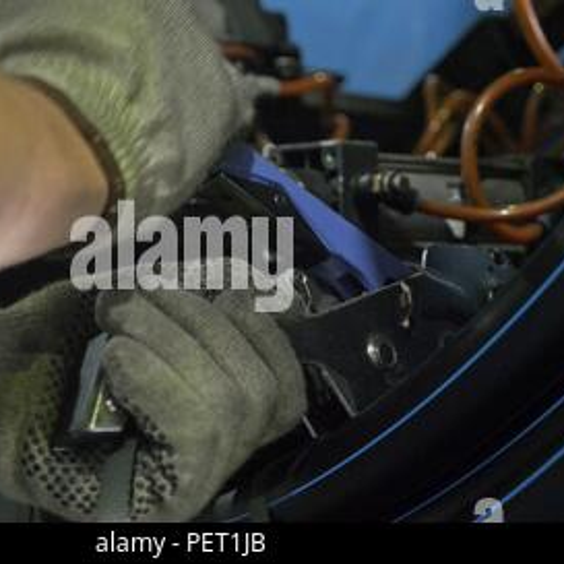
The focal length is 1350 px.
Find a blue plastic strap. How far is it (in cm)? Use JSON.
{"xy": [323, 226], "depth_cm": 56.4}
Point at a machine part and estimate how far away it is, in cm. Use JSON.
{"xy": [408, 186], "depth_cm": 64.1}
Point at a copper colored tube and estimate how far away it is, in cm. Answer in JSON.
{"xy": [552, 199], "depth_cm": 65.1}
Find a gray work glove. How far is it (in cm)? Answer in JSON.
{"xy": [25, 399], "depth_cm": 49.7}
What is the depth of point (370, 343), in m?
0.544
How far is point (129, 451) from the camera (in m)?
0.489
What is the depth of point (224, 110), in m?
0.455
